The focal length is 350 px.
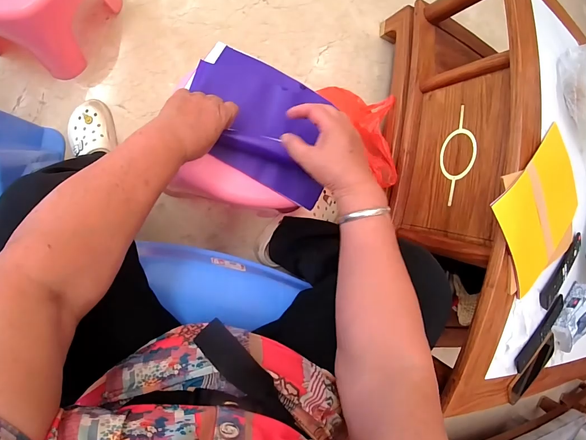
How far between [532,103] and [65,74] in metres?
1.022

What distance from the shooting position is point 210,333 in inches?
11.44

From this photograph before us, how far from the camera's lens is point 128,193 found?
0.962 ft

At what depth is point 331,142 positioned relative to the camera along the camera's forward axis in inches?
16.49

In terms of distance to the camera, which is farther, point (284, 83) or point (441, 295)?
point (284, 83)

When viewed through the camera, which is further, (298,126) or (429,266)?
(298,126)

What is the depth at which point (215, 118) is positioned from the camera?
1.363ft

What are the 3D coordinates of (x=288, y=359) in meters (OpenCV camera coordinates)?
(-0.001, 0.152, 0.359)

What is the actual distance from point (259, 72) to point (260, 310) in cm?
38.0

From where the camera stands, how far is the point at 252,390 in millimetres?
293

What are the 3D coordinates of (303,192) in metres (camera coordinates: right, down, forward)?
(0.017, -0.045, 0.572)

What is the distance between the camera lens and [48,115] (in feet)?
2.354

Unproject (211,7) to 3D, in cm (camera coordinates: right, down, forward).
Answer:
(-19.6, -56.5, 77.7)

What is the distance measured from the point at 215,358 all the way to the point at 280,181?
32.9 centimetres

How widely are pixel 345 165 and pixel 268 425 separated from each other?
29.5cm

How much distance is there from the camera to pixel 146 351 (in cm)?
31.5

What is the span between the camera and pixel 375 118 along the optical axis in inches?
31.36

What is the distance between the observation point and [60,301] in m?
0.223

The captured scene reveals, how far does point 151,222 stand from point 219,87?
42.1 centimetres

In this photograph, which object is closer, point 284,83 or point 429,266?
point 429,266

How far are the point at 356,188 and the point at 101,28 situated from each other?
813mm
